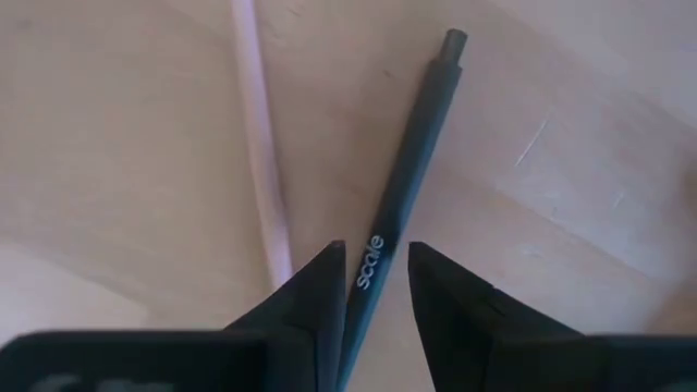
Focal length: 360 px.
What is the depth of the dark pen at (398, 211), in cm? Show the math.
Physical size ≈ 1.0 cm
Edges: (379, 204), (410, 215)
Apparent size = √((410 - 379)² + (215 - 204)²) = 33 px
Depth = focal length · physical size / apparent size = 360 · 1.0 / 33 = 10.9 cm
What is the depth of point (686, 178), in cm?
11.2
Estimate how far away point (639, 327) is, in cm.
12.5
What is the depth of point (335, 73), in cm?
10.6
